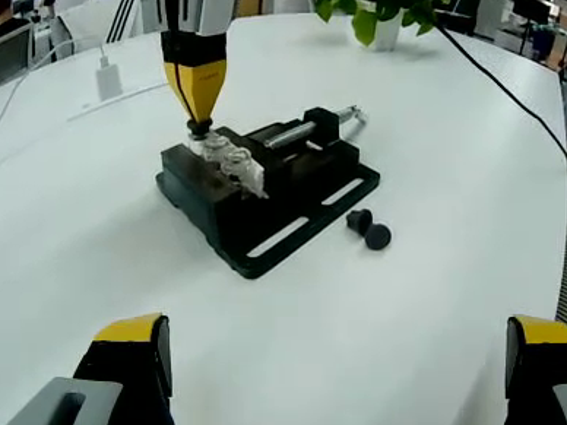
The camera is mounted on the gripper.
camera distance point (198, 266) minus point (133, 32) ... -0.675m
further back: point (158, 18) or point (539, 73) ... Point (539, 73)
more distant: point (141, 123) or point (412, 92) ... Point (412, 92)
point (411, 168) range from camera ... 0.278m
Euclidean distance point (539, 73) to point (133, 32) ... 1.634m
